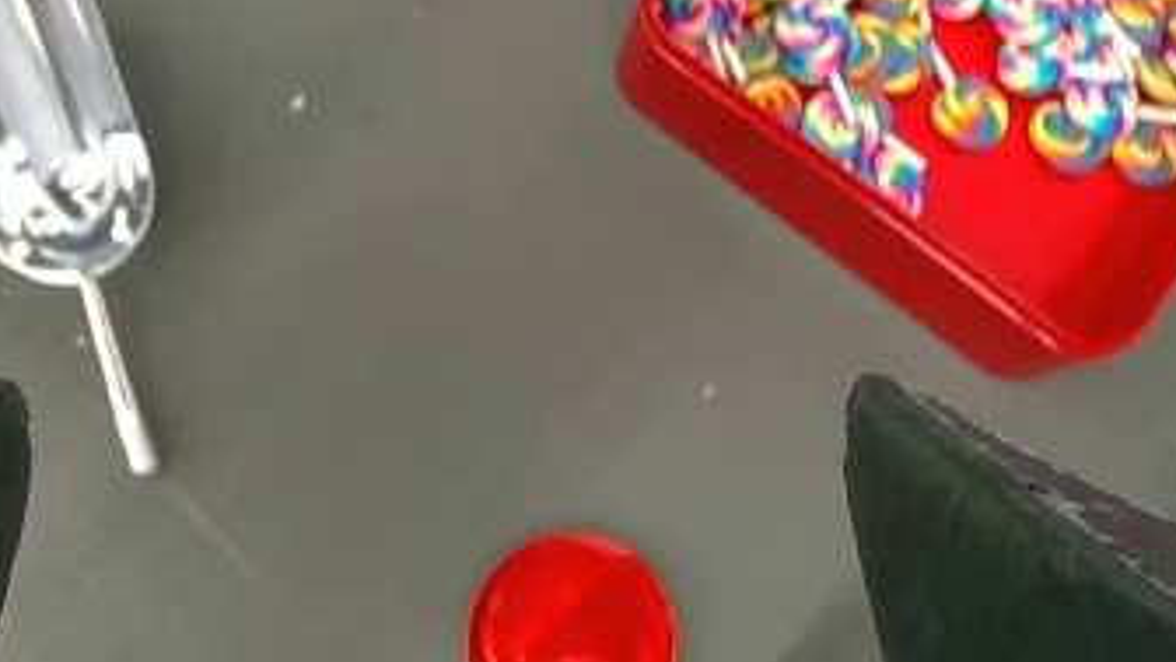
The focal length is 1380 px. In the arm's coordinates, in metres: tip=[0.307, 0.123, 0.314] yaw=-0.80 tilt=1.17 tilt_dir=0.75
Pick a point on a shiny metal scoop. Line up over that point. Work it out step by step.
Shiny metal scoop: at (22, 82)
Spot straight below the gripper: (386, 564)
Offset right in the image ≈ -0.115 m
Offset up in the image ≈ 0.140 m
Image right, in the arm's axes = (cos(yaw), sin(yaw)) = (cos(-0.80), sin(-0.80)) = (0.697, -0.717)
Image up, in the arm's axes = (-sin(yaw), cos(yaw)) = (0.717, 0.697)
Move = offset right × image right + offset up × image up = -0.115 × (0.697, -0.717) + 0.140 × (0.717, 0.697) = (0.020, 0.180) m
Goal = tip + move = (0.307, 0.123) + (0.020, 0.180) = (0.327, 0.303) m
Length of the move = √(0.020² + 0.180²) = 0.181 m
Lined up to begin with (within 0.02 m)? 0.181 ≥ 0.02, so no
